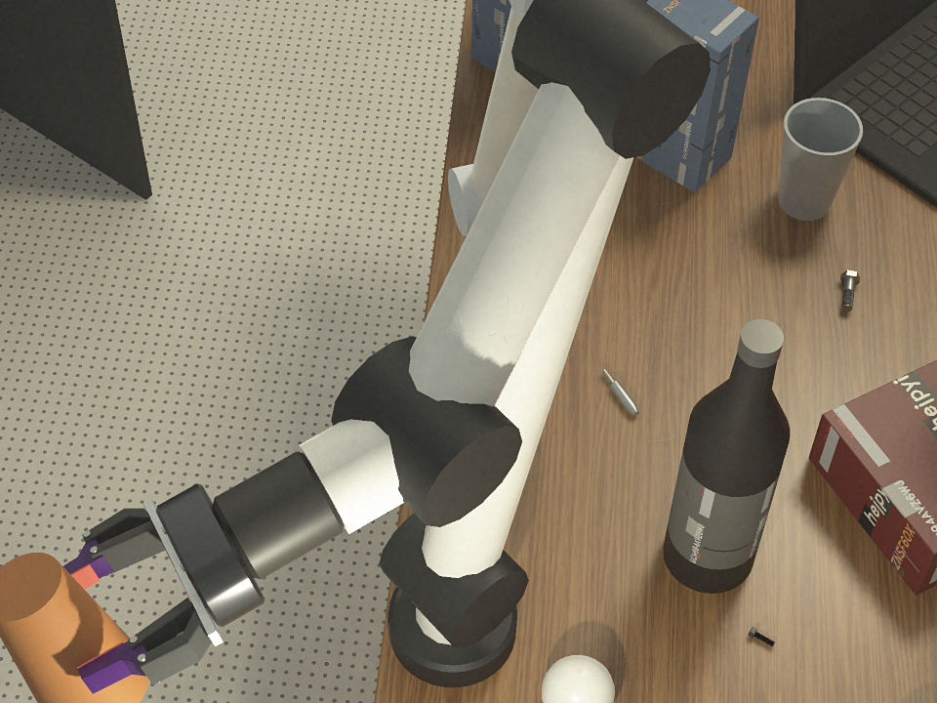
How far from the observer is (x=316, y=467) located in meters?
1.022

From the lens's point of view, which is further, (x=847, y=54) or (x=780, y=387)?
(x=847, y=54)

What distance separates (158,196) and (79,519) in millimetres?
586

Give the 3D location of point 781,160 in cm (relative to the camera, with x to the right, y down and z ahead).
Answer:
(29.4, -18.0, 166.9)

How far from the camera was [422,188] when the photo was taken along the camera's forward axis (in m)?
2.780

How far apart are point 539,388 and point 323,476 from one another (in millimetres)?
208

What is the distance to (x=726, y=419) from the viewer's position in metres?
1.292

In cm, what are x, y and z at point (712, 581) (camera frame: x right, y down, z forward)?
(19.8, 18.7, 144.1)

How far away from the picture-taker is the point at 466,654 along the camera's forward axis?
1.382 meters

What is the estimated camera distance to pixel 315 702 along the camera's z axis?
226.0cm

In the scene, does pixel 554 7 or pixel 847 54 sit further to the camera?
pixel 847 54

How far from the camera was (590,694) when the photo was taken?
1345mm

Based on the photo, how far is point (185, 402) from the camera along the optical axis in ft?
8.305

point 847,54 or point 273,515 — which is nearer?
point 273,515

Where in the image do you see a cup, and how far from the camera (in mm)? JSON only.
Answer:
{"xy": [812, 170], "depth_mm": 1632}

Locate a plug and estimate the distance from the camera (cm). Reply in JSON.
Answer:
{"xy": [622, 394], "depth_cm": 156.2}

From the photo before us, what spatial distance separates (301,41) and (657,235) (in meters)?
1.426

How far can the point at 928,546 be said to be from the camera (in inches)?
55.45

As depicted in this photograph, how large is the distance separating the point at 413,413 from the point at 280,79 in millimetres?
1976
